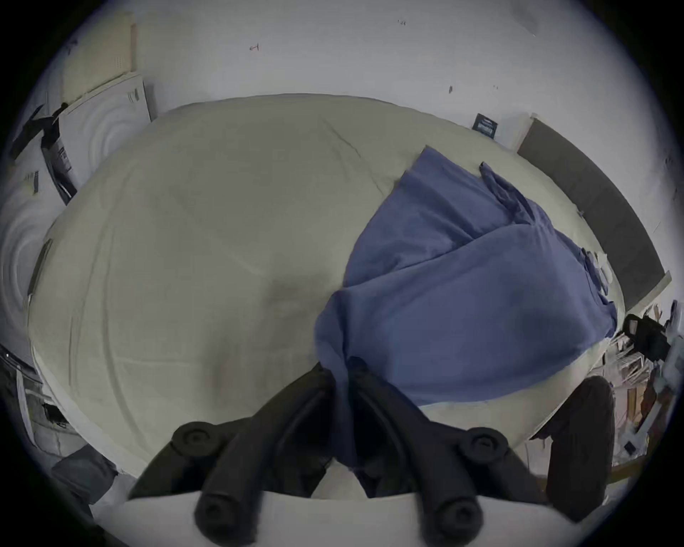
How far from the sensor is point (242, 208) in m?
0.189

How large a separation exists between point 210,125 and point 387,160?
1.476ft

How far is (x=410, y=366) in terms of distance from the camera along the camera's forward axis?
0.134 m

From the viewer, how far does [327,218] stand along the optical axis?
192 millimetres

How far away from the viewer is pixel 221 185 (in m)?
0.206

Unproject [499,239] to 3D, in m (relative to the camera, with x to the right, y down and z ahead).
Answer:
(0.191, -0.043, 0.195)

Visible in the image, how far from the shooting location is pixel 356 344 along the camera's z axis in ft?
0.423

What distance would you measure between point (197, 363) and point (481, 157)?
750mm

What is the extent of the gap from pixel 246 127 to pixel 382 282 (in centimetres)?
43.3

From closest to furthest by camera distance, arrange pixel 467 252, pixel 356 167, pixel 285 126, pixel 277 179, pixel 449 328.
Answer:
1. pixel 449 328
2. pixel 467 252
3. pixel 277 179
4. pixel 356 167
5. pixel 285 126

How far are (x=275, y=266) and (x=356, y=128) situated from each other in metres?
0.375

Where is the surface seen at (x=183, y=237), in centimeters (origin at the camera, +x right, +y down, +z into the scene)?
(-16.3, -3.8, 16.3)

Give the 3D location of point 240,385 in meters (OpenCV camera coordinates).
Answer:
(-0.071, 0.077, 0.116)

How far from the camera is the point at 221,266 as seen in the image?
6.06 inches

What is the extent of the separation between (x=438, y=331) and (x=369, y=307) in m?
0.065

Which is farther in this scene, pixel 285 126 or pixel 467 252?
pixel 285 126

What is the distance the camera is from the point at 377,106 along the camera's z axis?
0.611m

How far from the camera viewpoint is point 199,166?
0.747 ft

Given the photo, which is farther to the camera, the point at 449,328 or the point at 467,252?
the point at 467,252

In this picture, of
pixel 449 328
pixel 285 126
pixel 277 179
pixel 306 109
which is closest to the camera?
pixel 449 328

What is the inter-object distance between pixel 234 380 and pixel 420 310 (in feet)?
0.495

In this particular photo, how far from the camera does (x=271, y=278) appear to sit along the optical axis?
155 mm

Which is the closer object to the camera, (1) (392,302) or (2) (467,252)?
(1) (392,302)
